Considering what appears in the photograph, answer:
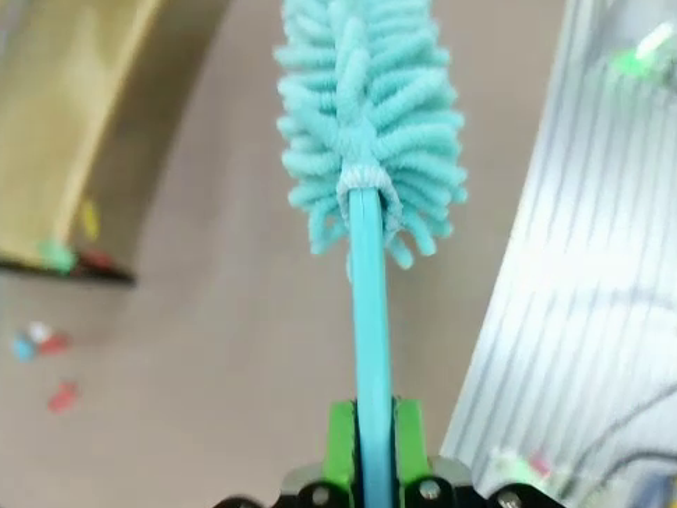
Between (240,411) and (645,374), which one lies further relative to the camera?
(645,374)

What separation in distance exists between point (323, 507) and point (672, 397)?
73.1cm

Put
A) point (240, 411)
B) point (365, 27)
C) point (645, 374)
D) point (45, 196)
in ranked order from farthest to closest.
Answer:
1. point (645, 374)
2. point (240, 411)
3. point (45, 196)
4. point (365, 27)

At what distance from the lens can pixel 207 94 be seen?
1.922 ft

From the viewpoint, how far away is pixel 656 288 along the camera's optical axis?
63.4 centimetres

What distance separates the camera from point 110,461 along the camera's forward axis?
1.825 ft

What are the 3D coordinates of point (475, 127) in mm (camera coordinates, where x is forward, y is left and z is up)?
(546, -153, 143)

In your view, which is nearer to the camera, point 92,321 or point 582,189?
point 92,321

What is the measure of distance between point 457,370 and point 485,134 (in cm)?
26.3

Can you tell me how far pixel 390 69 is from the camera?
0.16 metres

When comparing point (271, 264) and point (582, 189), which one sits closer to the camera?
point (271, 264)

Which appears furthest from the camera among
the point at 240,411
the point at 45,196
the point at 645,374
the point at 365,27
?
the point at 645,374

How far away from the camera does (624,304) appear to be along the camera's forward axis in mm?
639

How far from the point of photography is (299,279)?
553 mm

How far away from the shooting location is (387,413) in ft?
0.42

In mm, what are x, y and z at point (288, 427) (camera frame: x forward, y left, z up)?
(538, 56, -192)

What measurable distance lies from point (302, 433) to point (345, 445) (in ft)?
1.46

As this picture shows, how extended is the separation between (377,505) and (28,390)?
0.64m

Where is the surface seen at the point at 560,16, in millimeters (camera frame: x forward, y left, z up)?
(545, -274, 301)

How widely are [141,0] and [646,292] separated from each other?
0.73 m

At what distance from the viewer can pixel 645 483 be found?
0.60m

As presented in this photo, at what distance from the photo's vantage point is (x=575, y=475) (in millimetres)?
619

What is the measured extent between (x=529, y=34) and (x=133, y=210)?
1.726 ft
